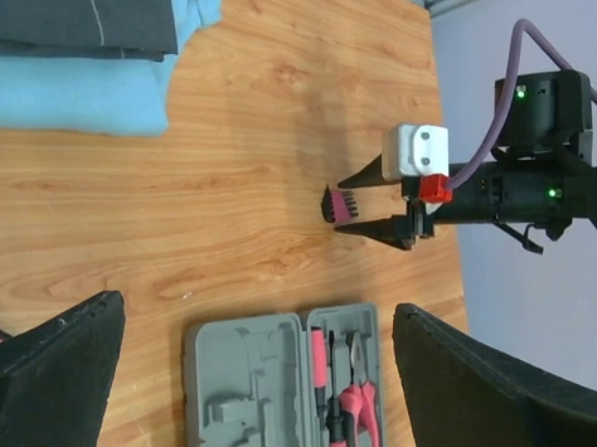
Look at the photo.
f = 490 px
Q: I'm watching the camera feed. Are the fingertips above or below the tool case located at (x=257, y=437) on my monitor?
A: above
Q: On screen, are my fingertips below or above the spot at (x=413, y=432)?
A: above
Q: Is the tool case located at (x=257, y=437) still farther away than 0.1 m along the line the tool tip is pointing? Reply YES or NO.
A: NO
